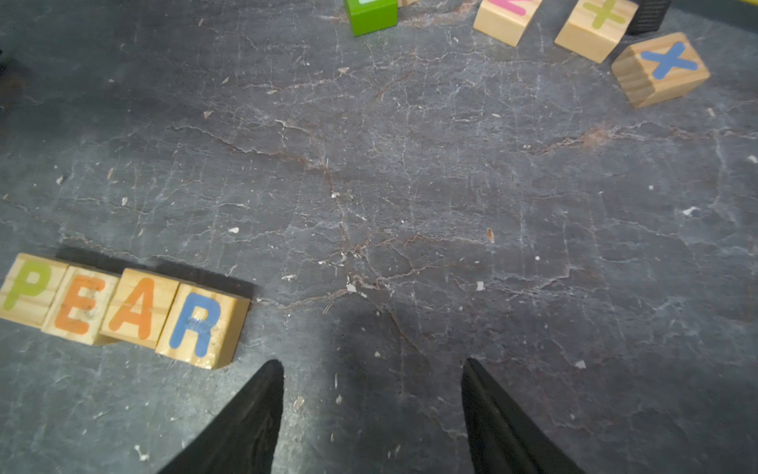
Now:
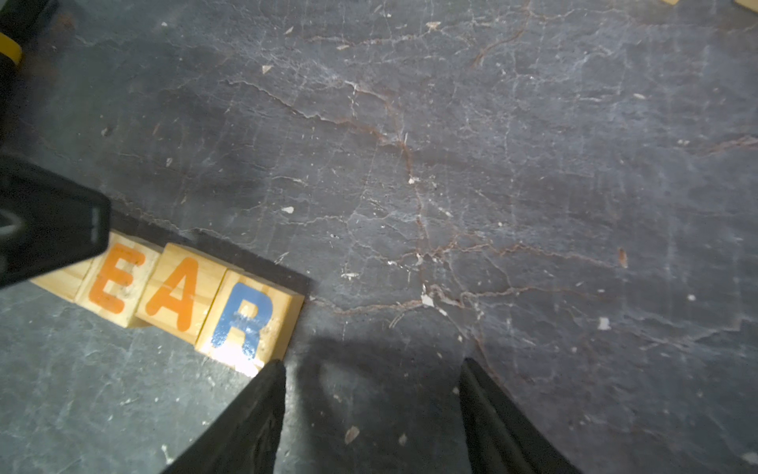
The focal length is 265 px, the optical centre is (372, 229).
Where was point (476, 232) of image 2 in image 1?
[385, 230]
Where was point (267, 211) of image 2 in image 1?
[216, 234]
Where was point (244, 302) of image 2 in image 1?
[196, 308]
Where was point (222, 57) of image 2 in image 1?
[168, 107]
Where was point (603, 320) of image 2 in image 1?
[479, 283]
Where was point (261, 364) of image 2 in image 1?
[212, 356]
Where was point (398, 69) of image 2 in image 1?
[317, 107]
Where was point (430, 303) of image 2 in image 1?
[353, 290]
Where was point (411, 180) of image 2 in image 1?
[333, 195]
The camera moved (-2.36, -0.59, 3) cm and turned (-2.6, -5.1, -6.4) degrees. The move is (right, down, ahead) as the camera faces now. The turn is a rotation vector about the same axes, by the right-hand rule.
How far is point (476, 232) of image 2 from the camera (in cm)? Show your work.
In image 1: (385, 230)
Lens distortion: small
Without the rotation = (385, 230) rotated by (2.6, 5.1, 6.4) degrees = (409, 221)
Parallax in x = 409 − 476 = -67 px
Pixels from centre = 409 − 372 = 37 px
Depth = (focal length × move right − pixels from centre × move ahead) / parallax = (265 × (-2.36) − 37 × 3) / (-67) = (-625.4 − 111) / (-67) = -736.4 / (-67) = 11.0 cm
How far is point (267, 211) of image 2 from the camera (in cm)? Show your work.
In image 1: (216, 234)
Lens distortion: small
Without the rotation = (216, 234) rotated by (2.6, 5.1, 6.4) degrees = (247, 207)
Parallax in x = 247 − 267 = -20 px
Pixels from centre = 247 − 372 = -125 px
Depth = (focal length × move right − pixels from centre × move ahead) / parallax = (265 × (-2.36) − (-125) × 3) / (-20) = (-625.4 − (-375)) / (-20) = -250.4 / (-20) = 12.5 cm
